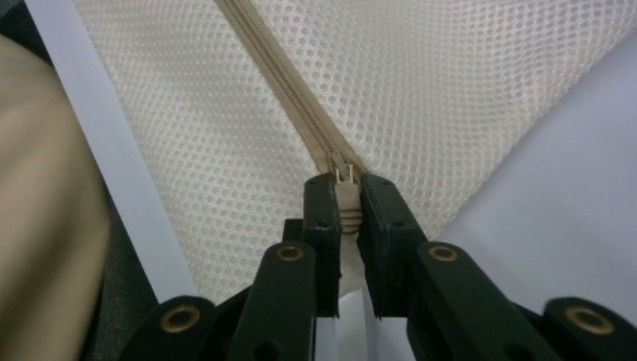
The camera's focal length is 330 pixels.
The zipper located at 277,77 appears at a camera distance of 11.6 centimeters.
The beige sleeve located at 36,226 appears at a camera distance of 17.6 centimeters.
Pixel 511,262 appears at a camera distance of 12.1 centimeters.
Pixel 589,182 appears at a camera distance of 12.8 centimeters.
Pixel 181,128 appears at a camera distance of 13.7 centimeters.
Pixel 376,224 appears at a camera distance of 7.8 centimeters.
